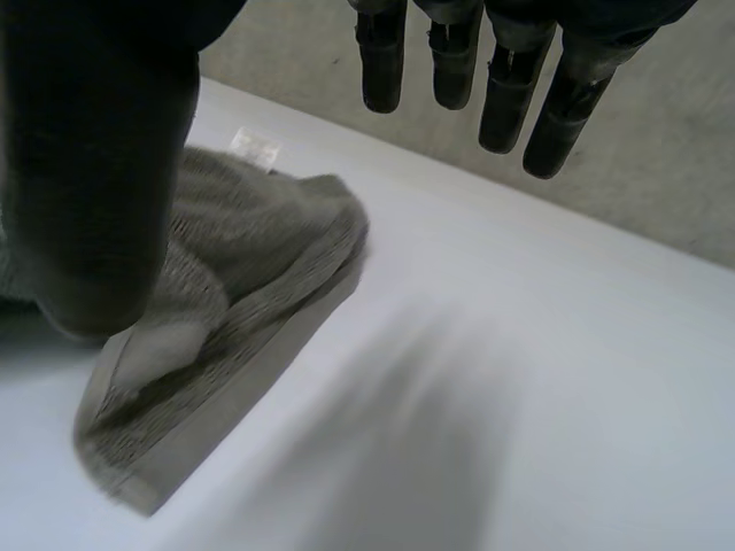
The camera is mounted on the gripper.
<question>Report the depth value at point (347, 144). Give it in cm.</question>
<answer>69.9 centimeters</answer>
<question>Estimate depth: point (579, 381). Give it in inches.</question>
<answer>15.0 inches</answer>
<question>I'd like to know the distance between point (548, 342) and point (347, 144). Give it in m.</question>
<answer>0.432 meters</answer>
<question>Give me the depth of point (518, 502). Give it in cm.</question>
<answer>28.8 centimeters</answer>
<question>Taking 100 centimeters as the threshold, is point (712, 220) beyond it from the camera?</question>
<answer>no</answer>
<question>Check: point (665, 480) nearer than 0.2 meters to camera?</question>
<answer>no</answer>
